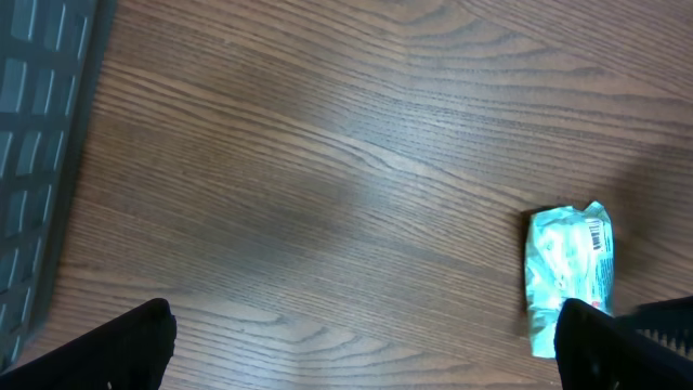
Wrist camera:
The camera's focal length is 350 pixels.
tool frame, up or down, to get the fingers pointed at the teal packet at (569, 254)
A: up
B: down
B: down
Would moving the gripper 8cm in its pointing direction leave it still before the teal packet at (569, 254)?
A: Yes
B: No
A: Yes
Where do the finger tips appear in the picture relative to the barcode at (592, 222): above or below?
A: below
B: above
A: below
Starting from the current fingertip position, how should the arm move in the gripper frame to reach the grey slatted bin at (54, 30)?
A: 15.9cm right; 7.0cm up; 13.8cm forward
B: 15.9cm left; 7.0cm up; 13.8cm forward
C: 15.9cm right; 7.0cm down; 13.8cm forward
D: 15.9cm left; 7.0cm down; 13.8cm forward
B: 15.9cm left; 7.0cm up; 13.8cm forward
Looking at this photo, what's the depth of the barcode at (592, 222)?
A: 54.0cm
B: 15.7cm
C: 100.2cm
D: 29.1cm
D: 29.1cm
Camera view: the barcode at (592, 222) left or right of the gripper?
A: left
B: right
B: right
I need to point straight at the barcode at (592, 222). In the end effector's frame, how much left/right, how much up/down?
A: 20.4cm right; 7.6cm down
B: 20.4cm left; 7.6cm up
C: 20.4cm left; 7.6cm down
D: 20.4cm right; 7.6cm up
A: 20.4cm right; 7.6cm down
